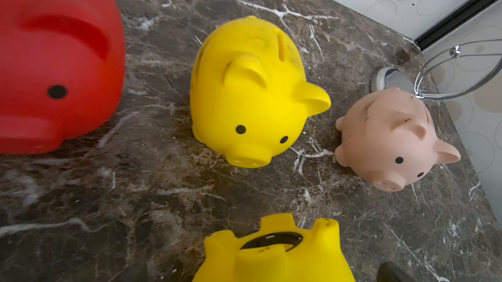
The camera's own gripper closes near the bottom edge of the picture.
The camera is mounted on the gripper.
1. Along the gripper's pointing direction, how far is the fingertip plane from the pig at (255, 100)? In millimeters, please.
The fingertips would come level with the pig at (255, 100) after a forward move of 92 millimeters.
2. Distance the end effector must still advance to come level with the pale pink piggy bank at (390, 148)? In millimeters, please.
The pale pink piggy bank at (390, 148) lies ahead of the gripper tips, along the gripper axis, by 159 millimeters.
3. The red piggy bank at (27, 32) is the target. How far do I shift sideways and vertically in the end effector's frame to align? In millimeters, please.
The sideways and vertical offset from the gripper's axis to the red piggy bank at (27, 32) is 99 millimeters left and 83 millimeters up.
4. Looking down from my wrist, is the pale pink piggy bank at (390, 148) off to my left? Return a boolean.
false
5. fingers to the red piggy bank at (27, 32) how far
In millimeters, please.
The gap from the gripper tips to the red piggy bank at (27, 32) is around 137 millimeters.
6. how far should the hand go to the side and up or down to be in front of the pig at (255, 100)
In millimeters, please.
To center the pig at (255, 100) on the tool axis, the gripper moves 4 millimeters left and 40 millimeters up.
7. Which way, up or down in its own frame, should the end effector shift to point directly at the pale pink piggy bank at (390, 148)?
In the tool frame, the vertical direction toward the pale pink piggy bank at (390, 148) is down.
